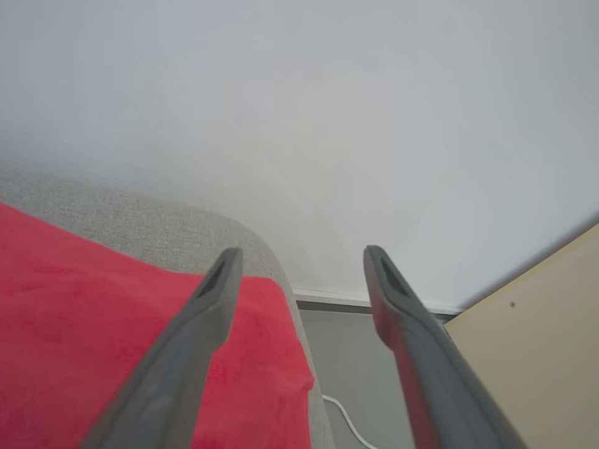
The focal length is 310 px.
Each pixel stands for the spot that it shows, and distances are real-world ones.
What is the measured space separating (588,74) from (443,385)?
0.529 meters

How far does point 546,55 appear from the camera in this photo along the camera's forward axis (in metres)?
0.357

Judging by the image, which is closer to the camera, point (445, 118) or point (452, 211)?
point (445, 118)

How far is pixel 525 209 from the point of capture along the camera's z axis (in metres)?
0.546

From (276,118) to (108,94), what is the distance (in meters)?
0.163

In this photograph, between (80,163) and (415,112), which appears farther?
(415,112)

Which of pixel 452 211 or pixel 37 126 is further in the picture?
pixel 452 211

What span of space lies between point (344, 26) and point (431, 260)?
443mm

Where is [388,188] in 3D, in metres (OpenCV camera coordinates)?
(0.130, -0.052, 0.447)

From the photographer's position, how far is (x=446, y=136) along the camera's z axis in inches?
16.09

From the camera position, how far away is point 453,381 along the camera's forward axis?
0.193ft

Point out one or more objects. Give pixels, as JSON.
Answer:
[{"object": "red garment", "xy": [70, 323]}]

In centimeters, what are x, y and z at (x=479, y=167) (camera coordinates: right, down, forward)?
(27.1, -8.6, 45.3)

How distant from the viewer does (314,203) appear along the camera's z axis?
43.6 cm

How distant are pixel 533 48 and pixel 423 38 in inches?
5.76

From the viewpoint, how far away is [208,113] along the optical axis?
333 mm

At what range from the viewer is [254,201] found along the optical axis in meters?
0.414

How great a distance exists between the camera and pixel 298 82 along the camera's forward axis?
33.1 centimetres
